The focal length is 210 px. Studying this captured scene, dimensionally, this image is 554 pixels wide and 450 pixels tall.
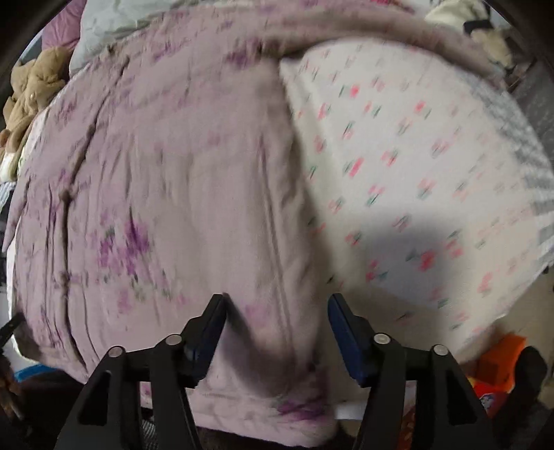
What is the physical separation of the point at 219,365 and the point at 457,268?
0.174 m

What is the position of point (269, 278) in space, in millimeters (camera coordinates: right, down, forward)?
(-5, 22, 123)

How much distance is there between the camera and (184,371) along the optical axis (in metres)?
0.062

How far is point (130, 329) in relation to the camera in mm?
141

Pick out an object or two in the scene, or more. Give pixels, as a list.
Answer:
- brown plush toy (27, 97)

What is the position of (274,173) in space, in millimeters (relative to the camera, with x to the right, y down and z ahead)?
(-2, -45, 138)

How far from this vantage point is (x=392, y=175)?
0.435 ft

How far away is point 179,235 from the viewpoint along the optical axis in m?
0.139

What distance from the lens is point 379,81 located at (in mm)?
139

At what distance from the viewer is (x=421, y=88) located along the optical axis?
127 millimetres

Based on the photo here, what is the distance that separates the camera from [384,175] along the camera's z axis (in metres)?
0.135

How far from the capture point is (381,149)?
13.7 centimetres

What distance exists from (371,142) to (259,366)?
0.572 ft

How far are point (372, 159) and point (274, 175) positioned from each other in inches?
2.94

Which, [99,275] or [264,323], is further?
[99,275]

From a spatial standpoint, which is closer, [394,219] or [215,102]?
[394,219]

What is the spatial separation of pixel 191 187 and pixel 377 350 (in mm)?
148
